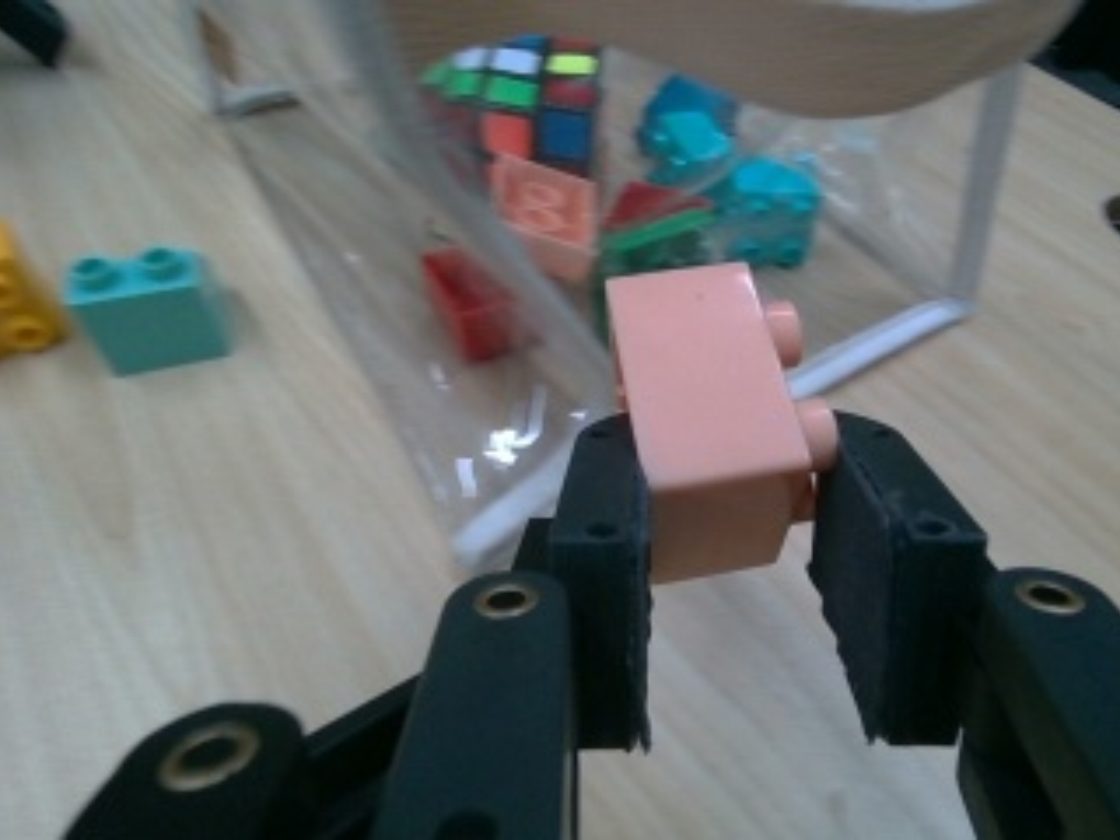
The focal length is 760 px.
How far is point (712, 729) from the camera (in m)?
0.177
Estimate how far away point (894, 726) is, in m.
0.080
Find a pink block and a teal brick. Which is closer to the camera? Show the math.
Pink block: at (736, 446), depth ≈ 9.2 cm
Teal brick: at (145, 302), depth ≈ 20.6 cm
Depths: 9.2 < 20.6
Closer: pink block
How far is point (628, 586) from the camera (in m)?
0.074
